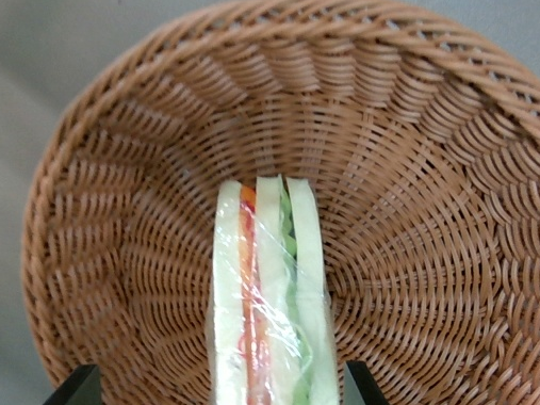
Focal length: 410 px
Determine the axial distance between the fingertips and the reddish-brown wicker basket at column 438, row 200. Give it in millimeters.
About 66 mm, forward only.

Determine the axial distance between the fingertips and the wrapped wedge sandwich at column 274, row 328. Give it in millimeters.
About 11 mm, forward only.

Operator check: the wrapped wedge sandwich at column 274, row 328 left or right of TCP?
Hmm, right.

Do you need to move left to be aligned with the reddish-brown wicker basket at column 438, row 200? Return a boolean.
False

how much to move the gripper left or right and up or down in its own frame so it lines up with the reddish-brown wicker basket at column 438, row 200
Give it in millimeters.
Move the gripper 113 mm right and 51 mm up.

